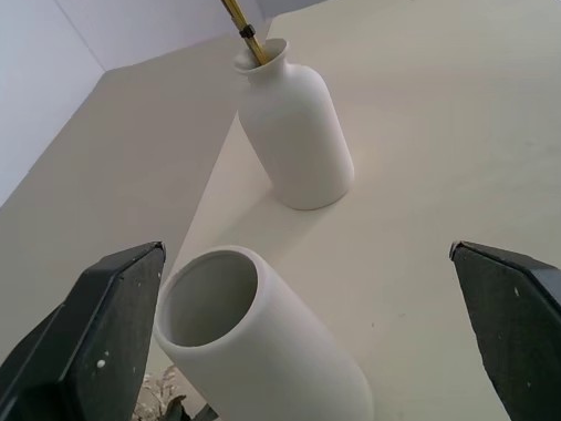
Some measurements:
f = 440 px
Input: quick q: the surface at (529, 144) under 600 mm from the cam? Reply YES or NO.
Output: YES
Input: Which is farther away in this picture, the surface at (343, 249) or the surface at (187, 284)?
Output: the surface at (343, 249)
Input: What's the difference between how far the surface at (325, 413) is and how far the surface at (499, 252) is from the camera? I need it in mm. No need to be exact.
Output: 123 mm
Input: Give me the direct distance from the surface at (133, 335) to the surface at (325, 413). I need it in mm. No need to be exact.
Output: 162 mm
